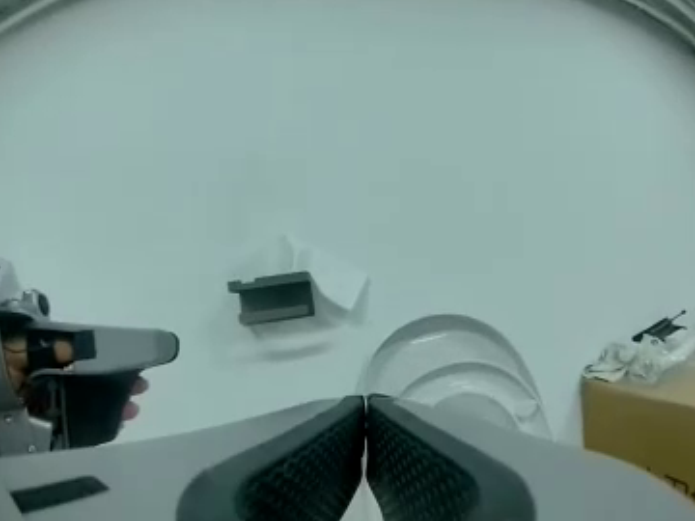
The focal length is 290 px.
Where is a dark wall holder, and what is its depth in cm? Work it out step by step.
Pixel: (275, 301)
Opposite edges: (240, 303), (313, 293)
Apparent size = √((313 − 240)² + (303 − 293)²) = 74 px
Physical size ≈ 16.9 cm
Depth = focal length × physical size / apparent size = 290 × 16.9 / 74 = 66.2 cm
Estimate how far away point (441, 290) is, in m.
0.723
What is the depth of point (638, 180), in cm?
93.9
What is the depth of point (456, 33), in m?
0.917
